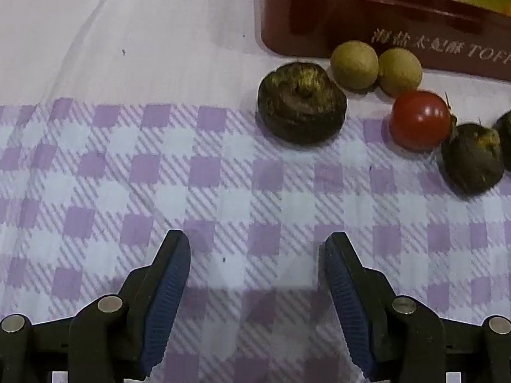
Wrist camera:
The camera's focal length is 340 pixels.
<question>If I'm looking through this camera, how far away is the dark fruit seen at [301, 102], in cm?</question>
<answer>Estimated at 13.4 cm.</answer>
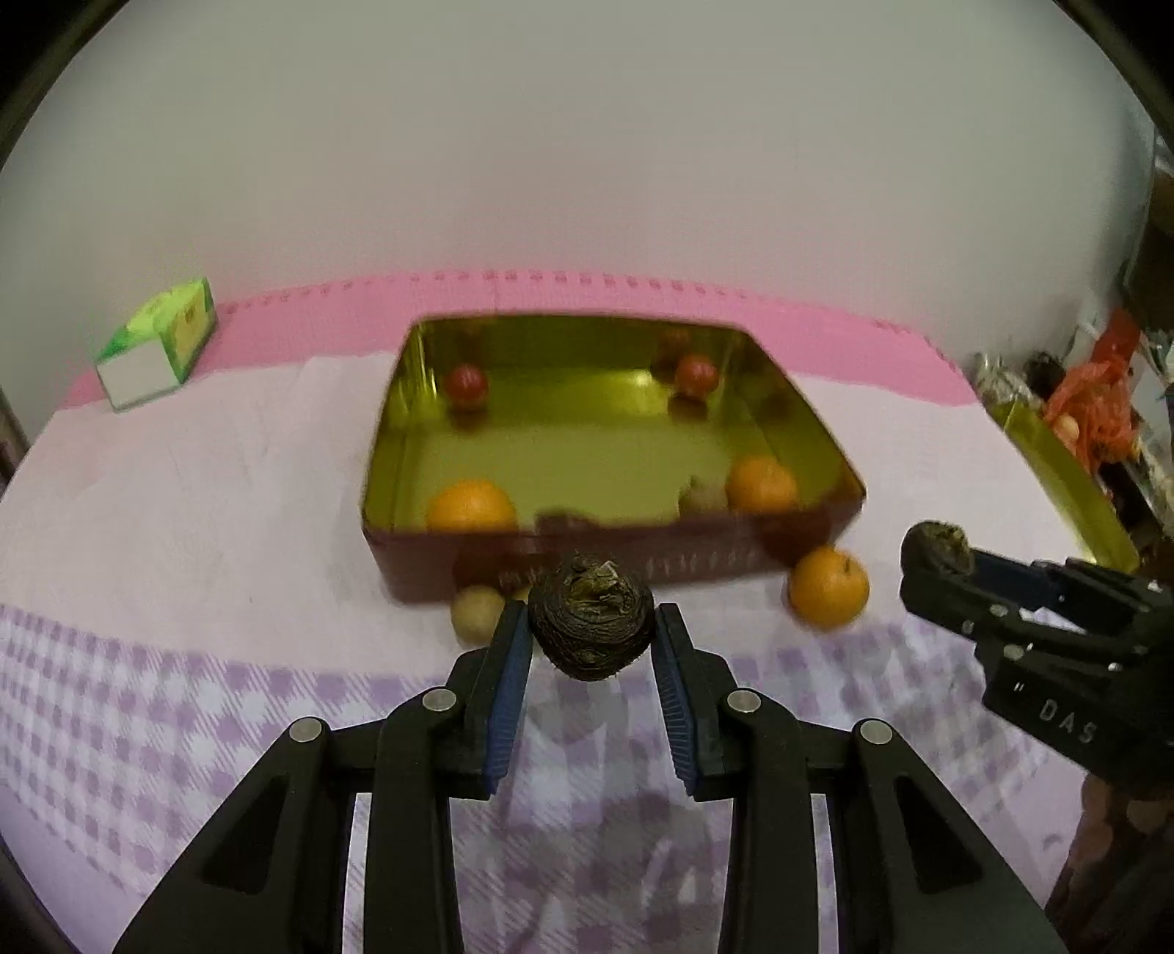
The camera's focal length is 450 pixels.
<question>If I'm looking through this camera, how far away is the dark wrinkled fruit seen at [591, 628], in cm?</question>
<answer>Estimated at 10.7 cm.</answer>
